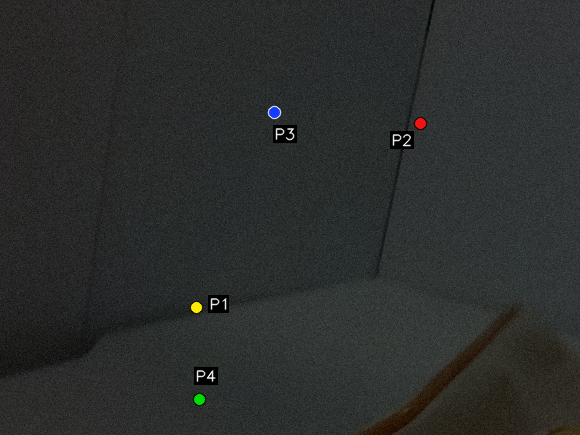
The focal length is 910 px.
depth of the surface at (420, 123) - 89.5 cm
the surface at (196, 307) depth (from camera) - 67.0 cm
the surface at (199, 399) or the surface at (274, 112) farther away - the surface at (274, 112)
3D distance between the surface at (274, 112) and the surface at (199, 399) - 27.2 cm
